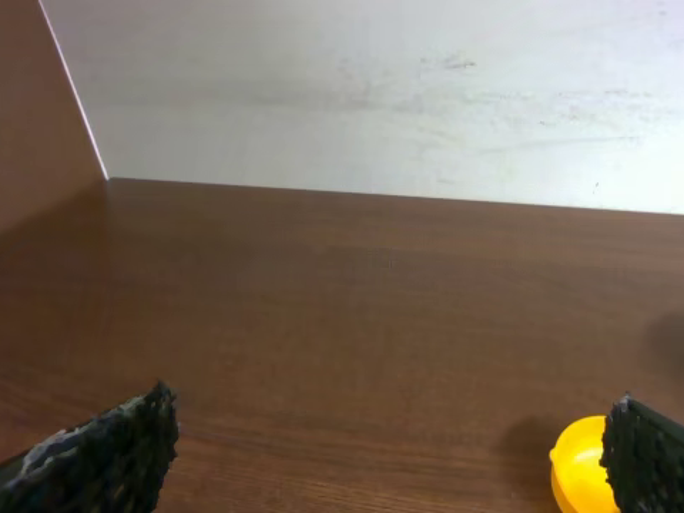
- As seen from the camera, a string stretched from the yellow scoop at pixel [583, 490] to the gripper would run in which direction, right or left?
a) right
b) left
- b)
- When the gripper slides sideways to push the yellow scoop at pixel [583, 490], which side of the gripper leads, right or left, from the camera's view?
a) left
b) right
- b)
